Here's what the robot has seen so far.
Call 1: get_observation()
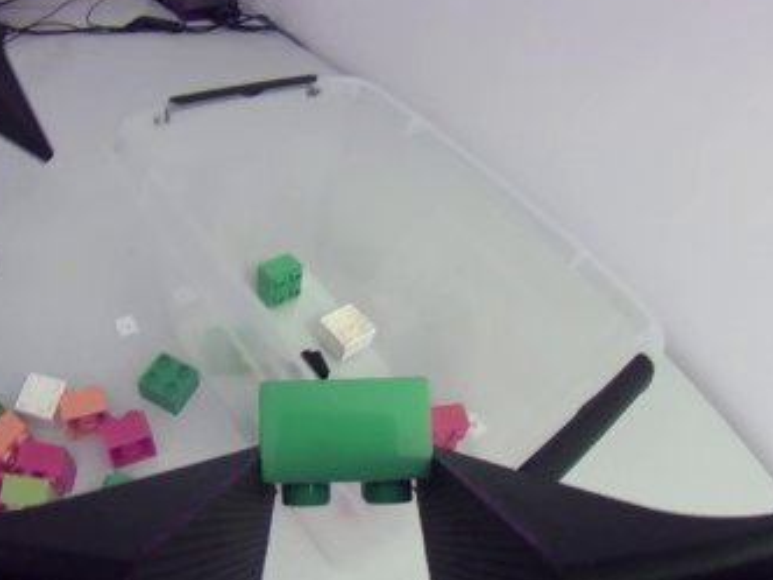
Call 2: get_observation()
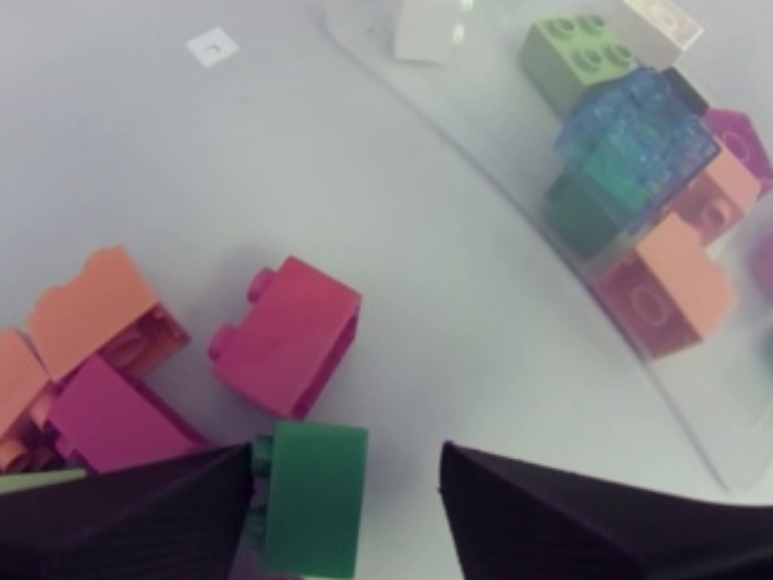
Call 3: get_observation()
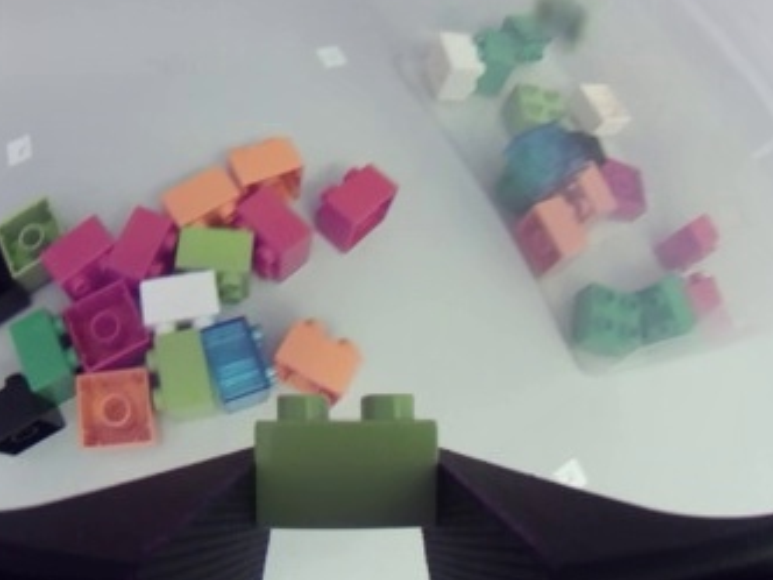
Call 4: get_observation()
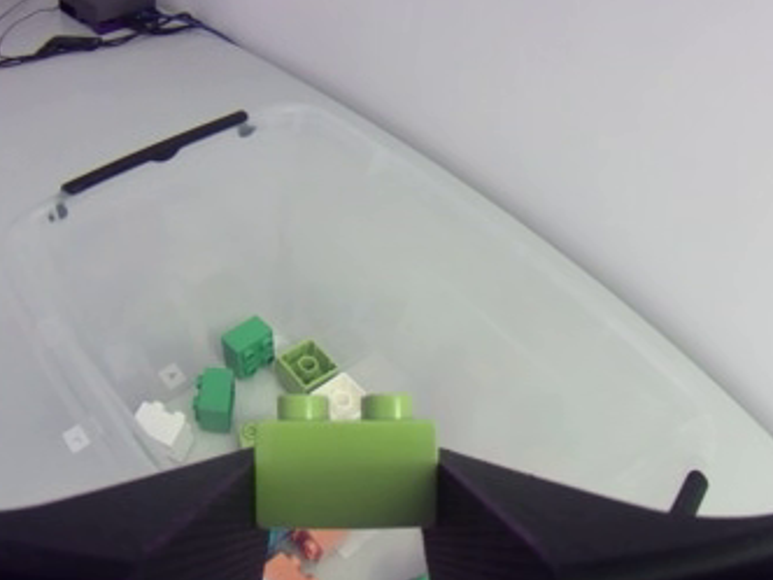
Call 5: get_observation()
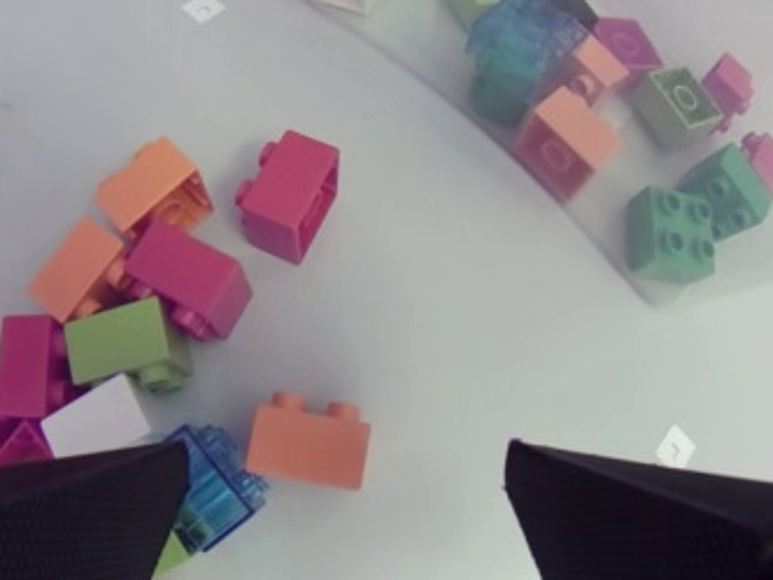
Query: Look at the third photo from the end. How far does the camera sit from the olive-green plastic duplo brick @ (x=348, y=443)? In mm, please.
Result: 92 mm
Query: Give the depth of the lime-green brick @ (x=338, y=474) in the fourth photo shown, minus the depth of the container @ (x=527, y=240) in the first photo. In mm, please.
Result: -203 mm
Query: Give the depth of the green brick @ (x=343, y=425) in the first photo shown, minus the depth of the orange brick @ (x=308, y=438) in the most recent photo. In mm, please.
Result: -42 mm
